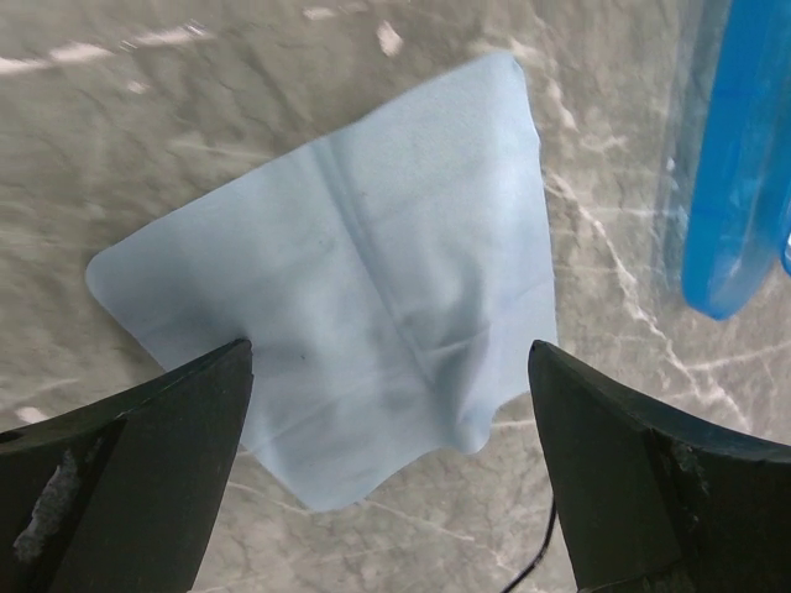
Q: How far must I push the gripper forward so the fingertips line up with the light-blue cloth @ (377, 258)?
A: 1.0in
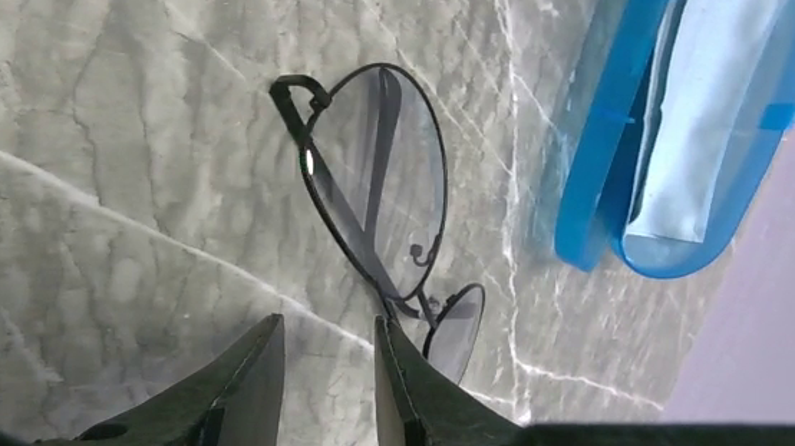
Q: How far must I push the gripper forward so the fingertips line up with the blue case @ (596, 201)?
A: 2.7in
